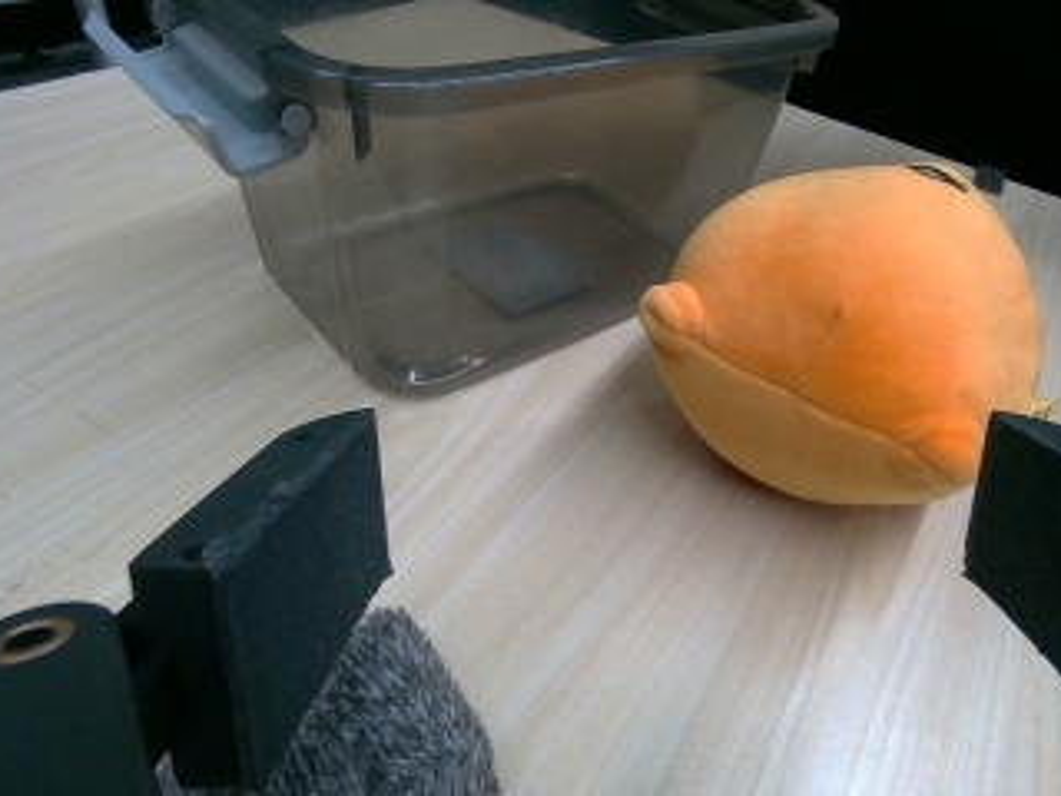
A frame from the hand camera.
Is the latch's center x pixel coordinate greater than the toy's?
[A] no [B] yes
[A]

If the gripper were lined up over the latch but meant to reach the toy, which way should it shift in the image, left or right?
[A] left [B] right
[B]

